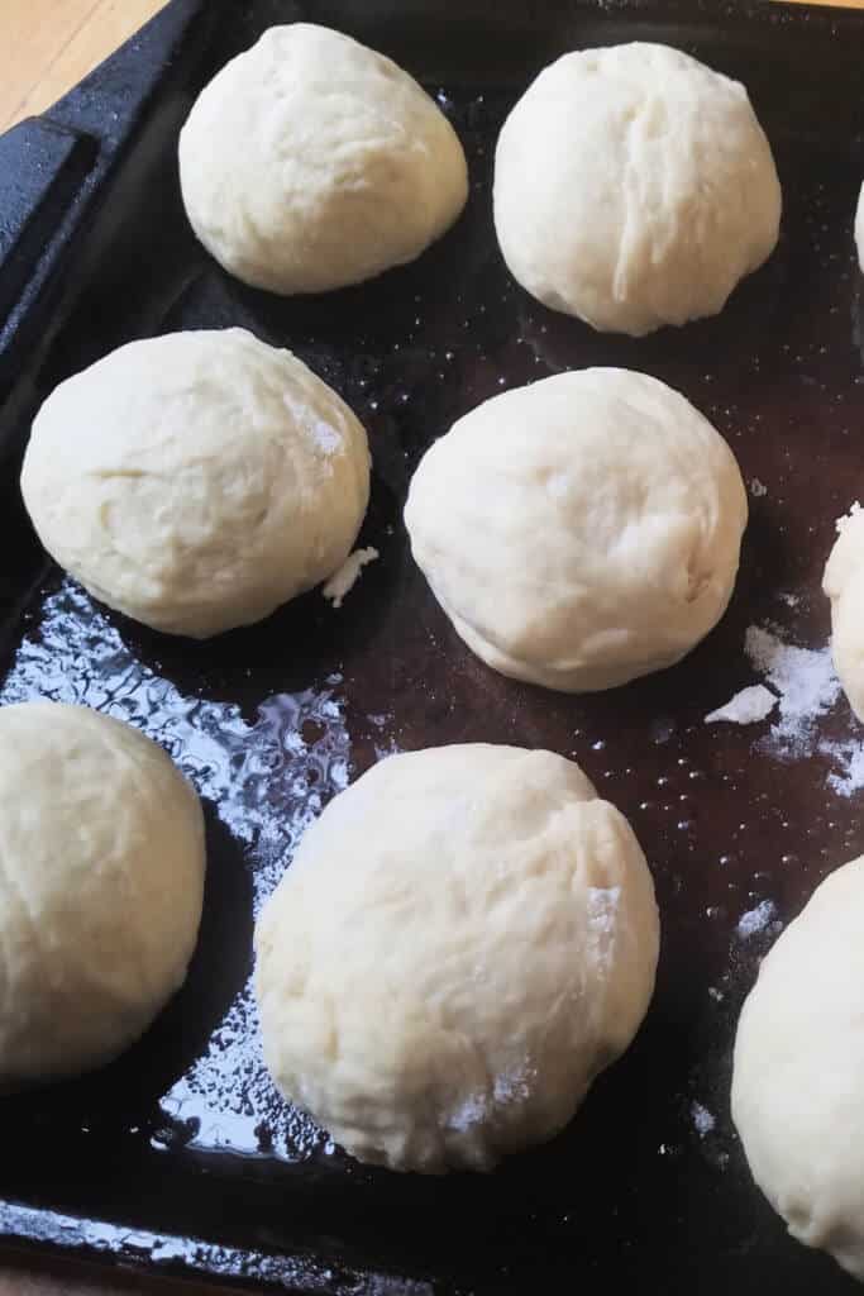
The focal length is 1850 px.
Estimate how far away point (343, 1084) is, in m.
0.32
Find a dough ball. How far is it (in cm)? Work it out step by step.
Location: (457, 956)
Endpoints: (344, 1146), (566, 761)
Size in the image = √((566 − 344)² + (1146 − 761)²) = 444 px
Physical size ≈ 7.8 cm
Distance = focal length × physical size / size in the image = 1850 × 7.8 / 444 = 32.5 cm
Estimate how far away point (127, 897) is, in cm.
34.3
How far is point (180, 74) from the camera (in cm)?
43.5
